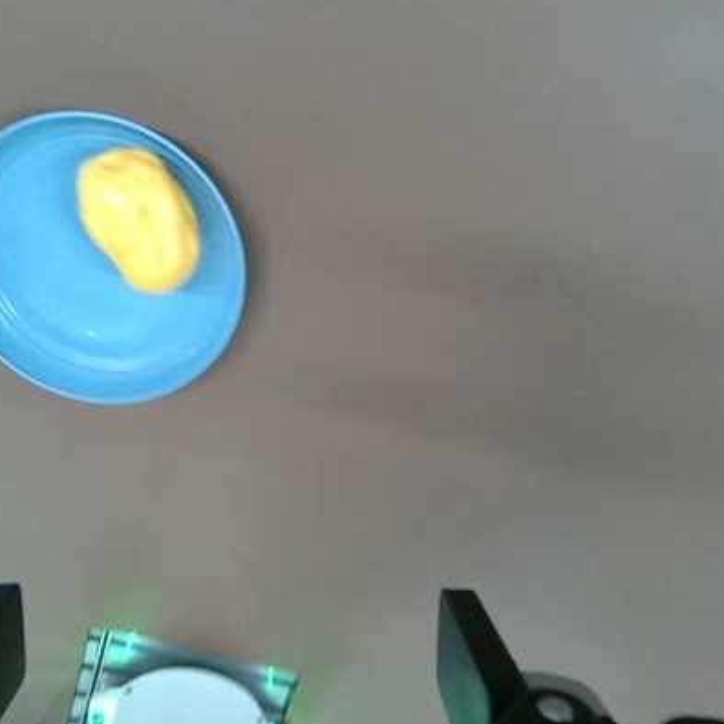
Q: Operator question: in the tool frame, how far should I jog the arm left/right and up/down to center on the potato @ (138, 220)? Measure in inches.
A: left by 2.8 in, then up by 4.0 in
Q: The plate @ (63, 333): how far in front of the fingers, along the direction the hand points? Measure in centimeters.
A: 33.9 cm
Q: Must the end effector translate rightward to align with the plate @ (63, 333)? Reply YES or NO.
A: NO
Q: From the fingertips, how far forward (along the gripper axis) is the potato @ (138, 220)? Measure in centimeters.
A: 26.4 cm
